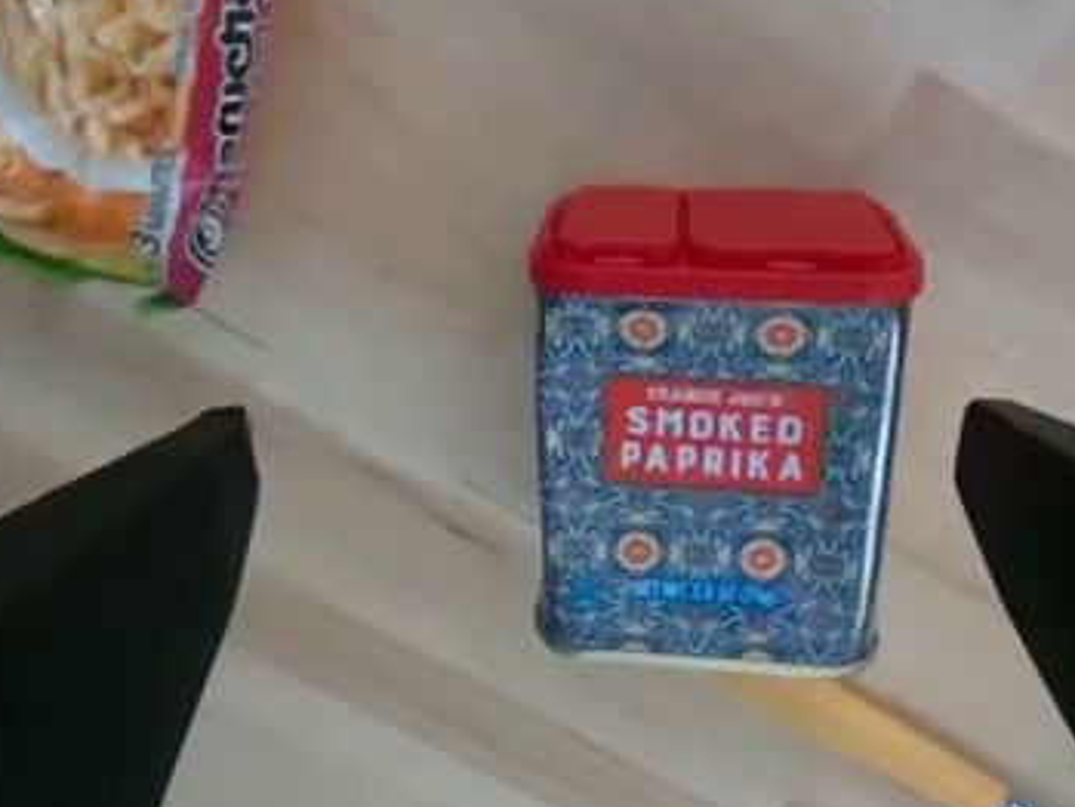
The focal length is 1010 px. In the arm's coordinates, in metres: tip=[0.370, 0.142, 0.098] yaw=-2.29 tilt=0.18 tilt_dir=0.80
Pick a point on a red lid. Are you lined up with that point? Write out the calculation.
Red lid: at (725, 244)
Going straight down, the gripper lands at: (669, 281)
Error right in the picture ≈ 0.008 m
Error up in the picture ≈ 0.004 m
Picture right, in the arm's axes = (cos(yaw), sin(yaw)) = (cos(-2.29), sin(-2.29)) = (-0.659, -0.752)
Picture up, in the arm's axes = (-sin(yaw), cos(yaw)) = (0.752, -0.659)
Move = error right × picture right + error up × picture up = 0.008 × (-0.659, -0.752) + 0.004 × (0.752, -0.659) = (-0.002, -0.009) m
Goal = tip + move = (0.370, 0.142) + (-0.002, -0.009) = (0.368, 0.133) m
Length of the move = √((-0.002)² + (-0.009)²) = 0.009 m
Lined up (within 0.02 m)? 0.009 < 0.02, so yes
